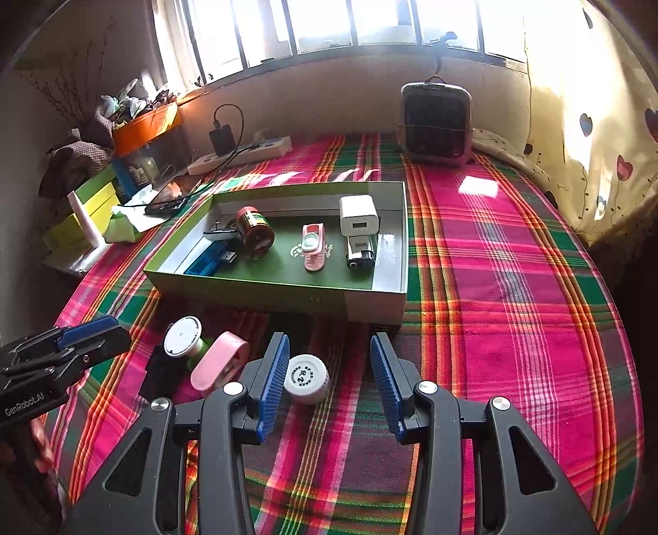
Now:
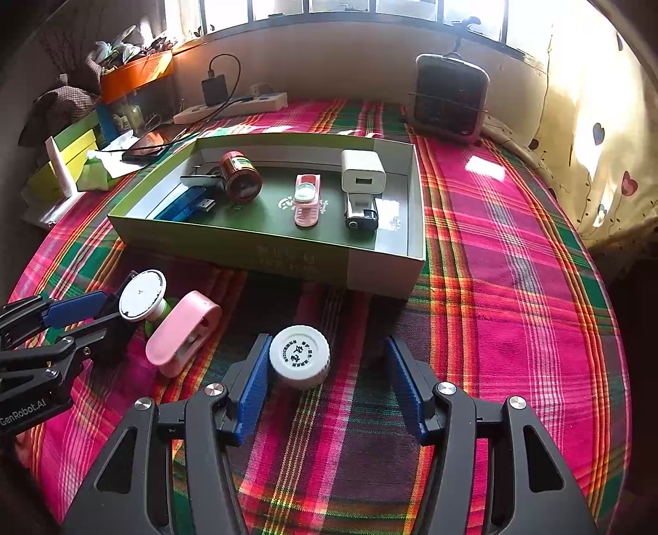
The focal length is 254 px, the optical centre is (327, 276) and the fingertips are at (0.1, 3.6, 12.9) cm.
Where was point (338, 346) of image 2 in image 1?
[342, 368]
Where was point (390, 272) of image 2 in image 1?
[382, 305]
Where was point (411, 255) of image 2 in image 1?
[401, 288]
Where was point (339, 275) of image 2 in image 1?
[340, 310]
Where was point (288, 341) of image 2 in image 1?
[294, 367]
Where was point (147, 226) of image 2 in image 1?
[180, 280]
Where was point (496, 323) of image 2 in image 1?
[483, 336]
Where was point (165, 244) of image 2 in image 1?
[197, 295]
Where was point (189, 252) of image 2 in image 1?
[218, 300]
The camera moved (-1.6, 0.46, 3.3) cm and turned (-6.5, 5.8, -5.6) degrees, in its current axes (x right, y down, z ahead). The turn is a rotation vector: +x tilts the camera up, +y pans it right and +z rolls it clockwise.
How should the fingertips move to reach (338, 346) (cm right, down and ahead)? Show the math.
In image 1: (342, 368)
Lens distortion: small
Without the rotation = (342, 368) rotated by (6.5, -5.8, 5.6) degrees = (309, 336)
Shift in x = 309 - 338 = -29 px
Pixels from centre = 309 - 327 = -18 px
Depth = (focal length * move right - pixels from centre * move ahead) / shift = (254 * (-1.6) - (-18) * 3.3) / (-29) = (-406.4 - (-59.4)) / (-29) = -347 / (-29) = 12.0 cm
Right of the camera = (x - centre x) * depth / focal length = (338 - 327) * 12.0 / 254 = 0.5 cm
Down from the camera = (y - centre y) * depth / focal length = (346 - 276) * 12.0 / 254 = 3.3 cm
Offset = (right, down, depth) - fingertips = (0.5, 3.3, 12.0) - (0.1, 3.6, 12.9) = (0.4, -0.3, -0.9) cm
Between the fingers? yes
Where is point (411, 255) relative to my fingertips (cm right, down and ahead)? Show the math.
In image 1: (401, 288)
Lens distortion: small
Without the rotation = (401, 288) rotated by (6.5, -5.8, 5.6) degrees = (374, 265)
Shift in x = 374 - 411 = -37 px
Pixels from centre = 374 - 327 = 47 px
Depth = (focal length * move right - pixels from centre * move ahead) / shift = (254 * (-1.6) - 47 * 3.3) / (-37) = (-406.4 - 155.1) / (-37) = -561.5 / (-37) = 15.2 cm
Right of the camera: about 5.2 cm
Down from the camera: about -1.3 cm
Offset = (right, down, depth) - fingertips = (5.2, -1.3, 15.2) - (0.1, 3.6, 12.9) = (5.1, -4.9, 2.3) cm
Between the fingers? no
